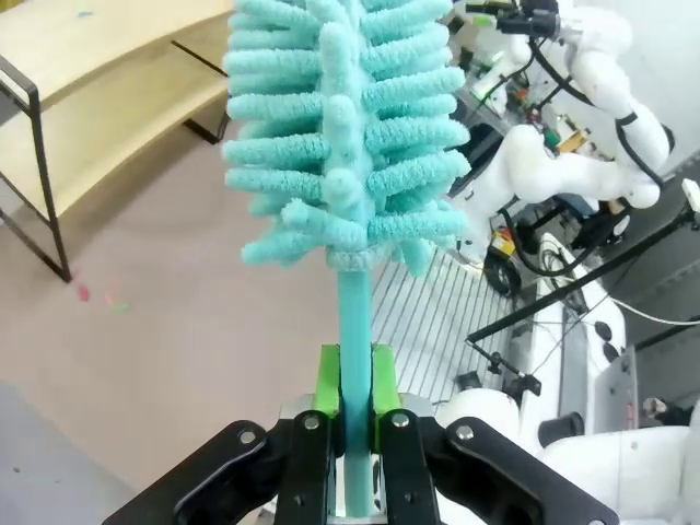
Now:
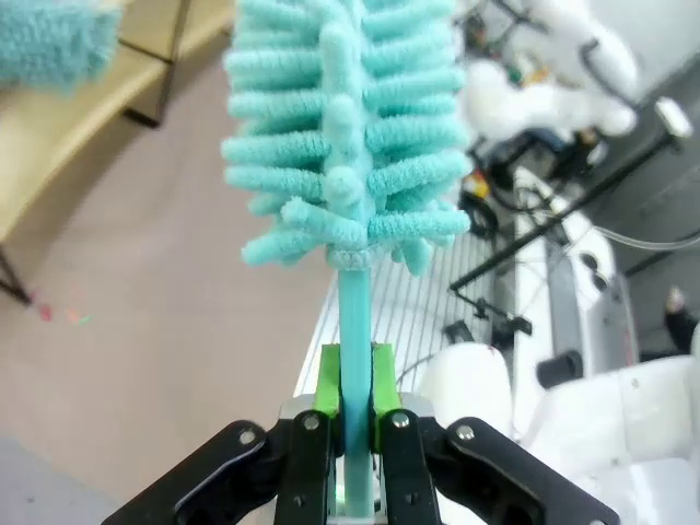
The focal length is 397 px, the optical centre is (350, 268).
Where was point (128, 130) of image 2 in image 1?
[187, 141]
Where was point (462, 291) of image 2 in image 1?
[478, 343]
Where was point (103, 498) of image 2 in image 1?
[107, 481]
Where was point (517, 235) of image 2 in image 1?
[538, 296]
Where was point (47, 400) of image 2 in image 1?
[69, 378]
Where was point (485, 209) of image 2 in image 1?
[509, 267]
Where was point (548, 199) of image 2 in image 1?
[572, 265]
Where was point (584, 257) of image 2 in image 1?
[598, 326]
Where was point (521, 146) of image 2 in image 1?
[550, 210]
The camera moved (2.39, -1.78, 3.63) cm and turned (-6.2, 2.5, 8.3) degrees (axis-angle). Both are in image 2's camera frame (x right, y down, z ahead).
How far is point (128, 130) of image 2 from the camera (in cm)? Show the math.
Same point in image 1: (187, 141)
Lens distortion: too large to triangulate
Depth by eye ≈ 63.7 cm
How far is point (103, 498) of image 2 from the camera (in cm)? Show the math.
Same point in image 1: (107, 481)
Lens distortion: too large to triangulate
Depth by eye ≈ 39.0 cm
